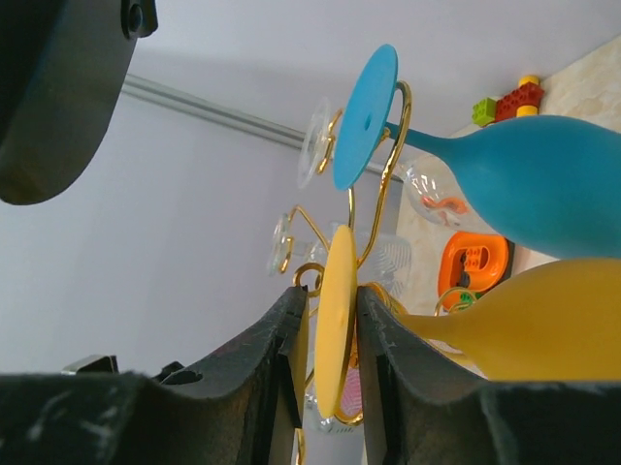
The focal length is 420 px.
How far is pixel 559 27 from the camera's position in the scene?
0.490 meters

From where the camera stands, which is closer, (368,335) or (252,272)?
(368,335)

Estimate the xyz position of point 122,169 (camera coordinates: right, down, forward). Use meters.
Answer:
(-0.347, -0.118, 0.805)

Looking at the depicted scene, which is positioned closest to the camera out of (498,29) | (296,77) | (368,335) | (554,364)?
(368,335)

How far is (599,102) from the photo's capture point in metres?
0.478

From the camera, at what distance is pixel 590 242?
0.214 meters

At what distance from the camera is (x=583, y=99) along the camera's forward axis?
50.3 cm

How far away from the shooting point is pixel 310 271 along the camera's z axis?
0.273 m

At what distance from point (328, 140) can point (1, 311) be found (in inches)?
27.34

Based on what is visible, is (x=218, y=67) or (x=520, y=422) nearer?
(x=520, y=422)

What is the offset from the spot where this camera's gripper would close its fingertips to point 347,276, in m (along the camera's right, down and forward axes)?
(0.007, -0.005, 0.004)

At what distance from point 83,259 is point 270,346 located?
778 millimetres

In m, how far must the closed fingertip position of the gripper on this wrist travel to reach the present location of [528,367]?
0.089

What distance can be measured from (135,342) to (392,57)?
73.3cm

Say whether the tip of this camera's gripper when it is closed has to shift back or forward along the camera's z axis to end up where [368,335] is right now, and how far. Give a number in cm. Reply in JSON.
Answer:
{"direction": "back", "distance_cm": 4.5}

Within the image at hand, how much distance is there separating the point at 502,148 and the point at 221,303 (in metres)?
0.691

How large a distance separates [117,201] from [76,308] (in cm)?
20.0

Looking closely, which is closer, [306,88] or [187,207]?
[306,88]

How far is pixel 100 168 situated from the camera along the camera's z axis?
0.793 metres

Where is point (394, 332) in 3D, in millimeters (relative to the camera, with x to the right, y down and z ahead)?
(20, 23, 97)

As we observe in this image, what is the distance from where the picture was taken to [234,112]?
2.827 ft

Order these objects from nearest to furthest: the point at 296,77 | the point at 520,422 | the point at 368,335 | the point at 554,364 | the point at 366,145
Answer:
1. the point at 520,422
2. the point at 368,335
3. the point at 554,364
4. the point at 366,145
5. the point at 296,77

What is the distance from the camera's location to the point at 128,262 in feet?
2.577

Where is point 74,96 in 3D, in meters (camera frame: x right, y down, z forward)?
(-0.044, -0.025, 0.081)

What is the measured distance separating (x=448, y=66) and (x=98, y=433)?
66.5 cm

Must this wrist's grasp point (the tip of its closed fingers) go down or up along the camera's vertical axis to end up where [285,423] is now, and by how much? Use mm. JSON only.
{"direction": "down", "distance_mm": 22}

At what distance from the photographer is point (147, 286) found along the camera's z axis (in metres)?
0.789
